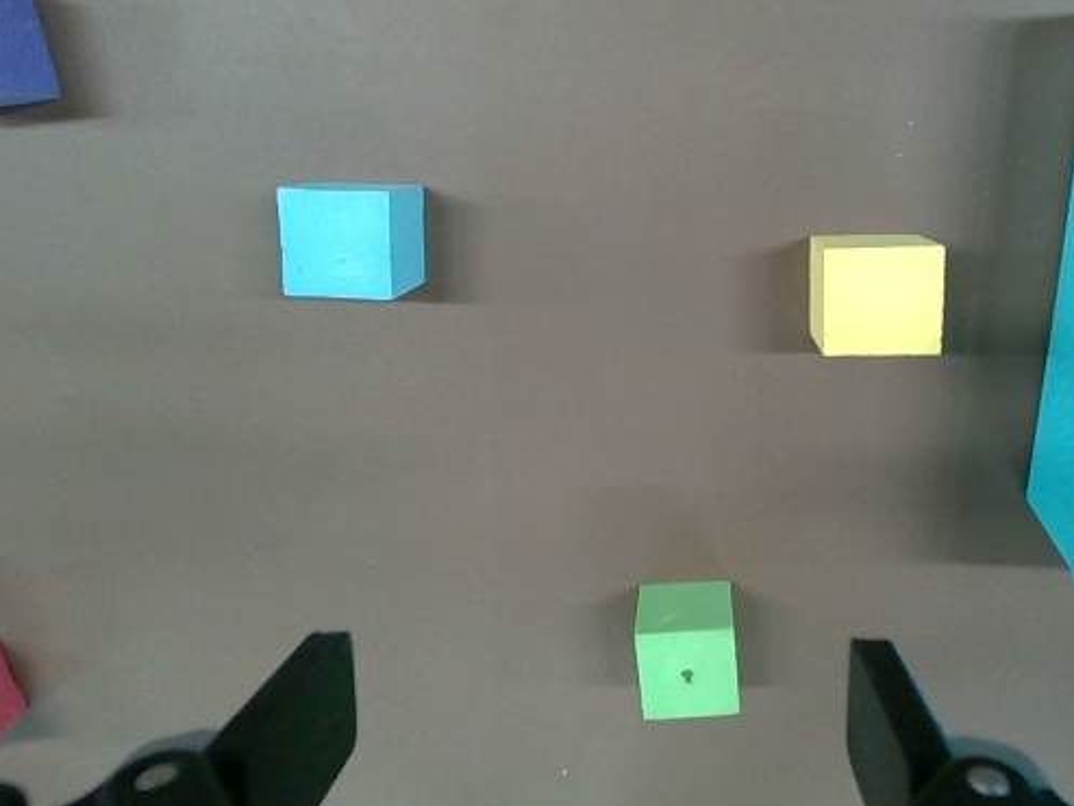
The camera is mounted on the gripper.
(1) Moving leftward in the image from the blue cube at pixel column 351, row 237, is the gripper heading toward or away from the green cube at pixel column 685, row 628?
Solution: away from
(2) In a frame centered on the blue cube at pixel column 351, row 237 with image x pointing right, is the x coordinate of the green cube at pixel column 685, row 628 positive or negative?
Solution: positive
